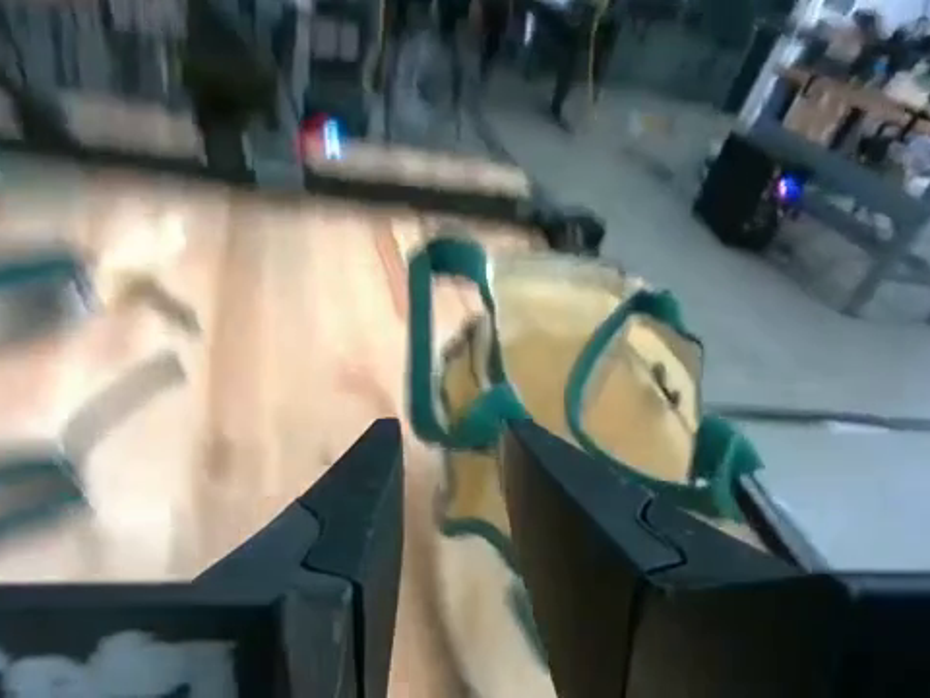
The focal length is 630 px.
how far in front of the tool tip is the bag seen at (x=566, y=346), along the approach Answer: 19.4 centimeters
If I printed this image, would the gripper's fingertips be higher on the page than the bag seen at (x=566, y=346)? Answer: no
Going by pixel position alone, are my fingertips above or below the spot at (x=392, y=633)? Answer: above
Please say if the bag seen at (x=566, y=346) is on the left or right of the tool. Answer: right
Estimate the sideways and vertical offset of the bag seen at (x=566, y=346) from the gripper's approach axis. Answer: 6.7 centimeters to the right / 5.3 centimeters down
